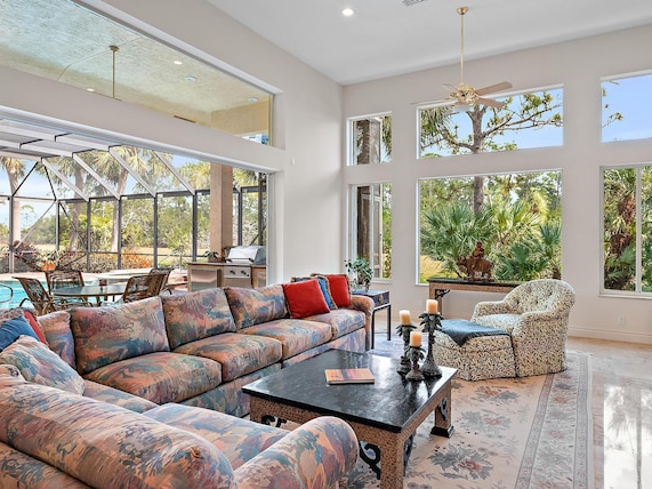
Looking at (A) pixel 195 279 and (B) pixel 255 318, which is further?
(A) pixel 195 279

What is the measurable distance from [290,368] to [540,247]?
4478 mm

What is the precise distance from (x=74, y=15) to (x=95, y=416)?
3822 millimetres

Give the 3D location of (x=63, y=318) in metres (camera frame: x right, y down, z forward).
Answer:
(-1.62, 0.45, 2.65)

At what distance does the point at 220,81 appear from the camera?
5102mm

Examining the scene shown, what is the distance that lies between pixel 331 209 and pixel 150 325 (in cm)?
443

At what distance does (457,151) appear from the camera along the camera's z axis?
6507 millimetres

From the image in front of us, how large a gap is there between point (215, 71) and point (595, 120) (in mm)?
4877

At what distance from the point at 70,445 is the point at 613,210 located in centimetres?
626

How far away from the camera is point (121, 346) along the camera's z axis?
9.11 feet

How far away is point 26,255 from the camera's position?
4.23m

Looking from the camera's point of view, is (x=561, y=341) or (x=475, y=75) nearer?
(x=561, y=341)

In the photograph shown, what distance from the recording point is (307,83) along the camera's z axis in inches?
252

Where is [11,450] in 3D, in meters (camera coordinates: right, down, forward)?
(-0.82, 0.54, 1.13)

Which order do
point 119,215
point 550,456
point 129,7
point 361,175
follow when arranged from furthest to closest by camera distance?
point 361,175 → point 119,215 → point 129,7 → point 550,456

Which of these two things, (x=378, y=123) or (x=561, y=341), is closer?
(x=561, y=341)

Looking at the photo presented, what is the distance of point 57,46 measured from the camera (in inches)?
141

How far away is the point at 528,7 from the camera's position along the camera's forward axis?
15.3ft

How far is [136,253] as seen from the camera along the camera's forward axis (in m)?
5.86

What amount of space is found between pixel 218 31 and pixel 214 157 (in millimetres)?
1405

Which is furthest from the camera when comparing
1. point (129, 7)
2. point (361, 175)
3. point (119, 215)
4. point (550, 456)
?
point (361, 175)

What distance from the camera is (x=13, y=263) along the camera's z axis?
13.0ft

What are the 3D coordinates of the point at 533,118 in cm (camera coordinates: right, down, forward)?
(300, -182, 595)
